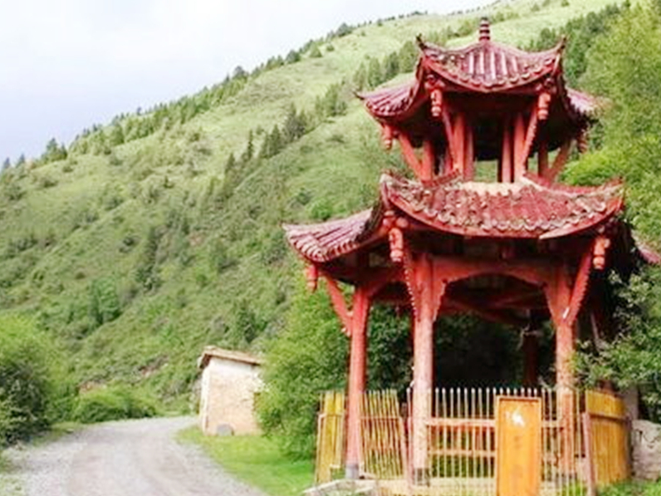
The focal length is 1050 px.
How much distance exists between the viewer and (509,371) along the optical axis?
24.1m

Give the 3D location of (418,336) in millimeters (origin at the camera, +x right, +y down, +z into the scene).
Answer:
(1383, 1390, 16306)

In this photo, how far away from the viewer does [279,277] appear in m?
72.6

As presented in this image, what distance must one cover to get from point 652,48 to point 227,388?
2465 cm

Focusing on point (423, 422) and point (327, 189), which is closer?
point (423, 422)

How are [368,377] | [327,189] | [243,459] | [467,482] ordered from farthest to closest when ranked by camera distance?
[327,189], [243,459], [368,377], [467,482]

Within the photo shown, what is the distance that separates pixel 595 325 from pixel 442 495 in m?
5.35

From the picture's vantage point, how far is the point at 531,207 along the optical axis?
643 inches

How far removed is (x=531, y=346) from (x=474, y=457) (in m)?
7.05

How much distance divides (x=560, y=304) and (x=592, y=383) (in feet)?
4.54

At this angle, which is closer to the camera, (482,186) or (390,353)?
(482,186)

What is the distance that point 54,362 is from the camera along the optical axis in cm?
4072

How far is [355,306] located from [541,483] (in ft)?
17.3

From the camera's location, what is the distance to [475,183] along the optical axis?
1758cm

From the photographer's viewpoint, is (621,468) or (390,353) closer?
(621,468)

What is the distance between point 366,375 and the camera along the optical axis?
70.0ft

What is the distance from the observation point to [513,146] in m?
18.2

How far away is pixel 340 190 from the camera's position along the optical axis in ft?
246

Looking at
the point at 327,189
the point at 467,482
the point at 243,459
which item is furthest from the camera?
the point at 327,189

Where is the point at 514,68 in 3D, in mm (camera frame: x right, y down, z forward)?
(3171, -3092, 17999)

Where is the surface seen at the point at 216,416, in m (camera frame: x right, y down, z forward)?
(-4.80, 7.09, 43.95)

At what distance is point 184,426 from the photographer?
48036mm

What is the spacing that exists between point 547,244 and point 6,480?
1458 cm
